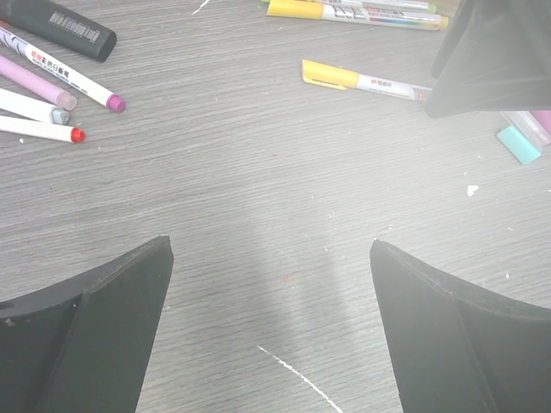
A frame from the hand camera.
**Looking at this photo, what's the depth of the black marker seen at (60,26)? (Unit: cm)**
roughly 22.3 cm

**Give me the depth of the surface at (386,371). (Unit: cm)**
roughly 20.7 cm

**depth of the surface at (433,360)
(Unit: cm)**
roughly 9.1 cm

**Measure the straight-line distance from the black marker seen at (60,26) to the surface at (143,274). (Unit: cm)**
roughly 20.4 cm

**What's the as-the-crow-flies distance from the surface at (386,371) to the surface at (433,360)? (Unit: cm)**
roughly 13.2 cm

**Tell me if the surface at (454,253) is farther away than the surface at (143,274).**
yep

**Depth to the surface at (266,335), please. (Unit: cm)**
roughly 20.5 cm

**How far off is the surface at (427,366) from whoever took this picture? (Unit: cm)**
roughly 9.5 cm

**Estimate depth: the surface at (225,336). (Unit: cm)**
roughly 20.2 cm

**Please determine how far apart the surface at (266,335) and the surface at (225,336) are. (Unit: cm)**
roughly 2.5 cm

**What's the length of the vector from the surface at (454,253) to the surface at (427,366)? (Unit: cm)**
roughly 15.5 cm

